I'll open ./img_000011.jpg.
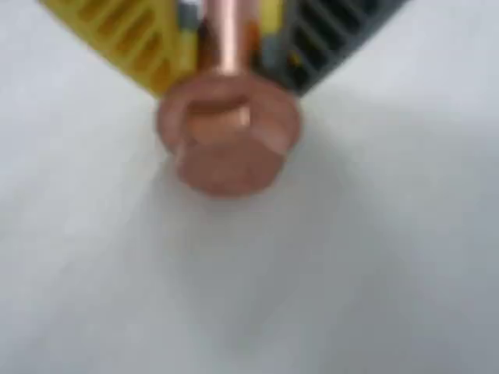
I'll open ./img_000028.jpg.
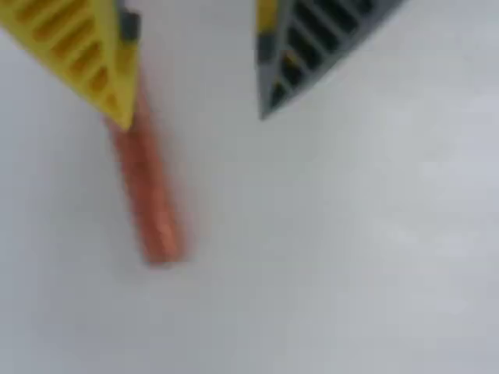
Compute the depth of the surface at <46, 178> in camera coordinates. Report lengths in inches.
roughly 6.7 inches
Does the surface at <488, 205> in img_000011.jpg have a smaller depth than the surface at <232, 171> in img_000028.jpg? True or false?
true
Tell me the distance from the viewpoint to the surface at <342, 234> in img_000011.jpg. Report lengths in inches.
roughly 5.7 inches
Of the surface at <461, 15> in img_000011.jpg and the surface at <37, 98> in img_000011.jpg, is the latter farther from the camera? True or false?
true
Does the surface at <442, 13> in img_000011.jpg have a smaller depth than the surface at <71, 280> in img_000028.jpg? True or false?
true
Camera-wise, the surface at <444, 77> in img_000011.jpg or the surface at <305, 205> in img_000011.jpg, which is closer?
the surface at <444, 77> in img_000011.jpg
